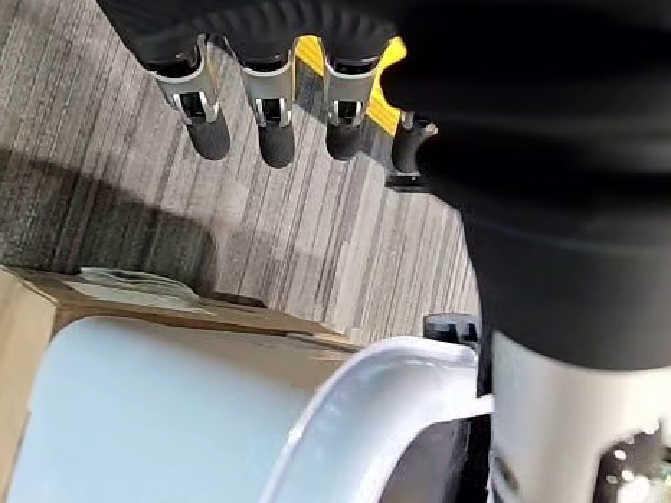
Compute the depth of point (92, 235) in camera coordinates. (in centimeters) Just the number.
47.7
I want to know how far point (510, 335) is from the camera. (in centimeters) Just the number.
7.0
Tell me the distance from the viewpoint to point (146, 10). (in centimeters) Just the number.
8.3
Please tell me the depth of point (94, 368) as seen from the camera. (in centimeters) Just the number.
25.5
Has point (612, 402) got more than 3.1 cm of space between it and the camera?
Yep
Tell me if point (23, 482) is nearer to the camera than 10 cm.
Nope
